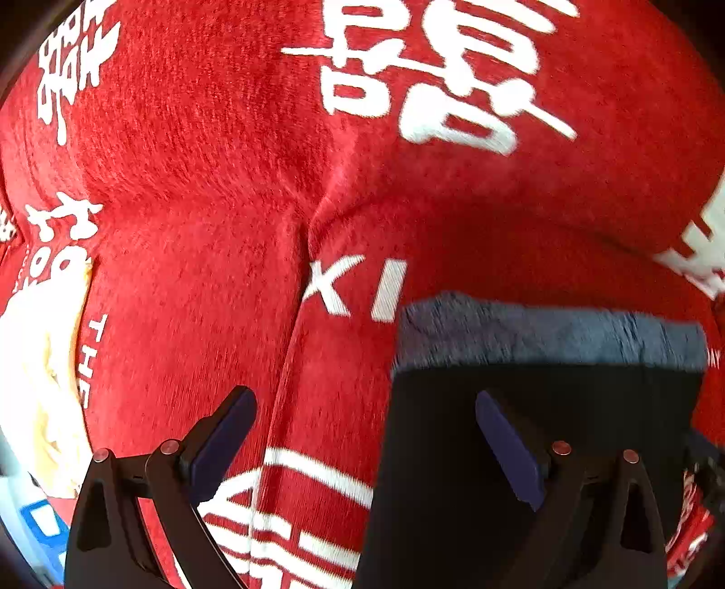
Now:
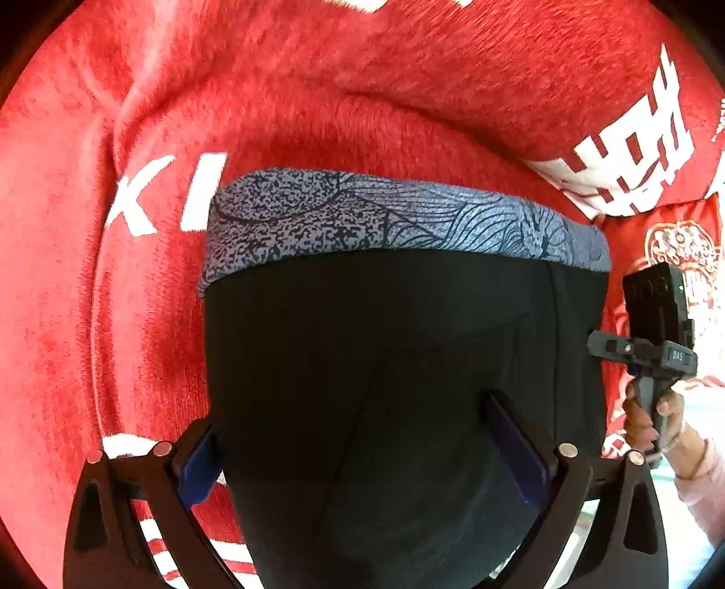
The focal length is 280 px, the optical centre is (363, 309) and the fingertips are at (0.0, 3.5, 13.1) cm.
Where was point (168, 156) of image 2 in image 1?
[358, 255]
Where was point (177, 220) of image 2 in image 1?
[368, 310]
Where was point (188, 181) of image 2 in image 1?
[376, 279]
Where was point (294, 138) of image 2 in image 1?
[459, 252]
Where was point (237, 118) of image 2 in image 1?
[412, 230]
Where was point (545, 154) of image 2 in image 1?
[658, 248]
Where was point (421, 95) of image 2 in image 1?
[551, 214]
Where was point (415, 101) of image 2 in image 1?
[548, 218]
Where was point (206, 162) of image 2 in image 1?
[390, 266]
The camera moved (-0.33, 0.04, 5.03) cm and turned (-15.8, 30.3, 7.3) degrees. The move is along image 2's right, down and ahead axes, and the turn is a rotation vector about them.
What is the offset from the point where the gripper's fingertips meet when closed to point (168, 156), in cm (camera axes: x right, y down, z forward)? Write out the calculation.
Match in image 1: (358, 255)
Lens distortion: too large to triangulate
Depth by eye ≈ 11.2 cm
Right of the camera ≈ -11.1 cm
Down from the camera ≈ -8.7 cm
Offset = (right, down, depth) - fingertips = (-11.1, -8.7, 11.2) - (0.0, 3.5, 13.1) = (-11.1, -12.2, -1.9) cm
Between the fingers? no
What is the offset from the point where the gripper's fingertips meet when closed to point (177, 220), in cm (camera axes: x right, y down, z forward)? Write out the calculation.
Match in image 1: (368, 310)
Lens distortion: too large to triangulate
Depth by eye ≈ 11.5 cm
Right of the camera ≈ -9.5 cm
Down from the camera ≈ -4.5 cm
Offset = (right, down, depth) - fingertips = (-9.5, -4.5, 11.5) - (0.0, 3.5, 13.1) = (-9.5, -8.0, -1.6) cm
Between the fingers? no
